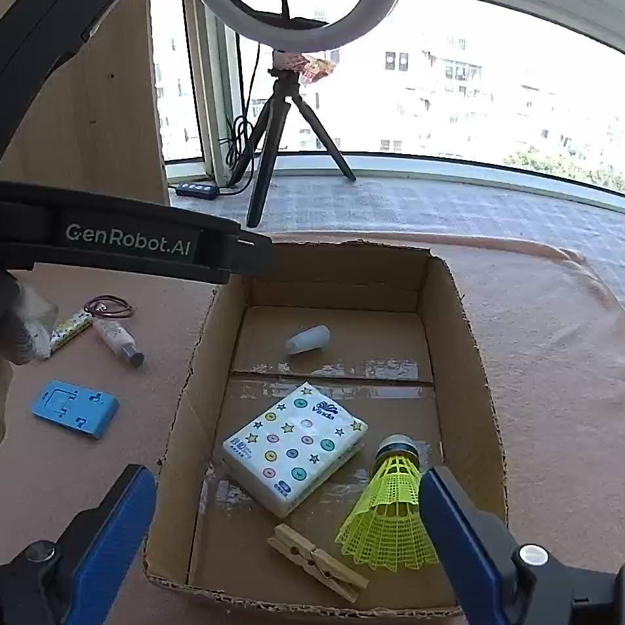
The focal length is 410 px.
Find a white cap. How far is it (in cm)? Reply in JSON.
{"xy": [309, 340], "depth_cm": 30.6}
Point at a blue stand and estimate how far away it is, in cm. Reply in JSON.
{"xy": [76, 409], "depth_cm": 28.8}
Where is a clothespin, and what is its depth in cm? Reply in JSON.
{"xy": [316, 561], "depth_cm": 20.2}
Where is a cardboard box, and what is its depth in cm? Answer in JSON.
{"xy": [471, 366], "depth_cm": 23.3}
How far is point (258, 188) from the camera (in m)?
0.45
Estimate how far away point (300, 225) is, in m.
0.47
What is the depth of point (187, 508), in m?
0.22
